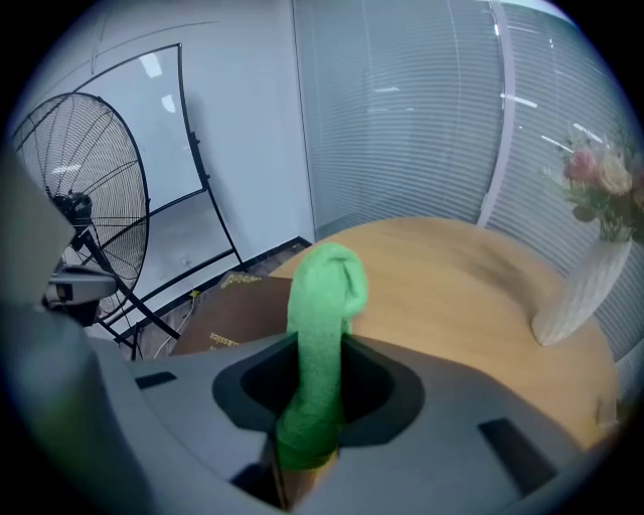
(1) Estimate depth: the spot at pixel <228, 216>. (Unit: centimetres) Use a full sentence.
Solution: In this image, the depth of the spot at pixel <228, 216> is roughly 110.4 centimetres.
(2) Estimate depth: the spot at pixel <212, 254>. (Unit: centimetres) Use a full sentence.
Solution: In this image, the depth of the spot at pixel <212, 254> is roughly 114.6 centimetres.
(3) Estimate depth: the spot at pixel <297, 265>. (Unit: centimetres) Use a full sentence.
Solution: In this image, the depth of the spot at pixel <297, 265> is roughly 26.3 centimetres.
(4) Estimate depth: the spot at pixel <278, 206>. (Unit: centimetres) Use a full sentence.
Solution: In this image, the depth of the spot at pixel <278, 206> is roughly 135.5 centimetres.
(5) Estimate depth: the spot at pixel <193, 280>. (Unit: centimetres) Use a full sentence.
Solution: In this image, the depth of the spot at pixel <193, 280> is roughly 112.9 centimetres.
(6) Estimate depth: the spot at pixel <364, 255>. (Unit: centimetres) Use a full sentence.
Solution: In this image, the depth of the spot at pixel <364, 255> is roughly 27.6 centimetres.
